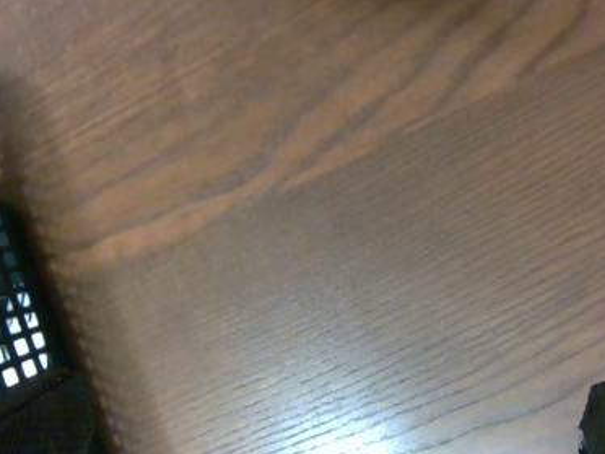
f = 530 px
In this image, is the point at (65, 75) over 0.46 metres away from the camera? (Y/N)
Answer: N
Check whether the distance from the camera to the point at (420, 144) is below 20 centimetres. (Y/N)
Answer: N
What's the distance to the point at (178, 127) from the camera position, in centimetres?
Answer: around 30.7 centimetres
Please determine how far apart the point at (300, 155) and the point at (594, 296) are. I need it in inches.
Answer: around 6.9 inches
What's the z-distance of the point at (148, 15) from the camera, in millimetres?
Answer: around 307 millimetres
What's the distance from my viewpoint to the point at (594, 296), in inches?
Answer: around 10.6 inches
